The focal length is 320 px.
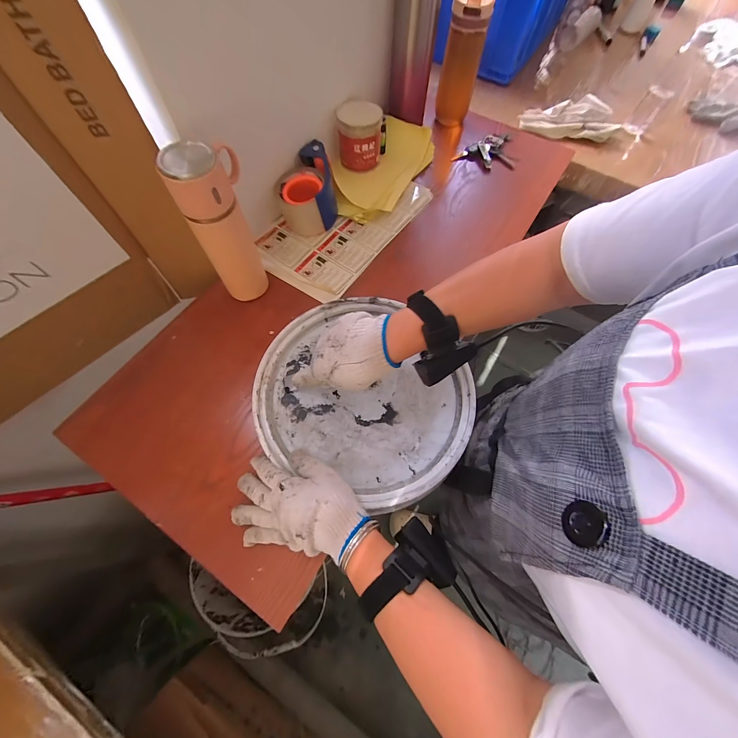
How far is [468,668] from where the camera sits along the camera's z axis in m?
0.244

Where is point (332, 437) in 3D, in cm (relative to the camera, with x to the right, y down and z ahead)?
(-4.8, 9.0, 42.2)

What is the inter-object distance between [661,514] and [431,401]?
0.957 ft

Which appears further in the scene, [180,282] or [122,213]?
[180,282]

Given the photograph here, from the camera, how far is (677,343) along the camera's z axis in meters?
0.174

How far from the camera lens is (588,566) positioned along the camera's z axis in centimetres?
16.9

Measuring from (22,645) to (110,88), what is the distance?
0.662 meters

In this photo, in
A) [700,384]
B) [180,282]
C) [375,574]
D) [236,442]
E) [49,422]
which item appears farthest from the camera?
[49,422]

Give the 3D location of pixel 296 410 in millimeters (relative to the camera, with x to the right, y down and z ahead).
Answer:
(-98, 56, 436)

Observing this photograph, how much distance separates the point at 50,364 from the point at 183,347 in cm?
21.4

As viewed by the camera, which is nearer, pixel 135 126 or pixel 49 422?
pixel 135 126

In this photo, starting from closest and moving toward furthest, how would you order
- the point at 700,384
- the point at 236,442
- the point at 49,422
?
1. the point at 700,384
2. the point at 236,442
3. the point at 49,422

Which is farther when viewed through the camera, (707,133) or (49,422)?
(707,133)

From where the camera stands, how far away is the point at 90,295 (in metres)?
0.487

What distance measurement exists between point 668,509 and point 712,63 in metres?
1.619

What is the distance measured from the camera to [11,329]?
43.4 cm

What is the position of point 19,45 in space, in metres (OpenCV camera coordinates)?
(-0.324, -0.300, 0.298)

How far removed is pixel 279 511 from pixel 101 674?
3.183 ft

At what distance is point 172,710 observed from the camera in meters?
0.546

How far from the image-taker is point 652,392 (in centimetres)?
17.5

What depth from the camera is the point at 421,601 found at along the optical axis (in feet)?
0.925

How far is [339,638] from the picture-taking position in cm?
106.1

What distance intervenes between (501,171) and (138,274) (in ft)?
2.387
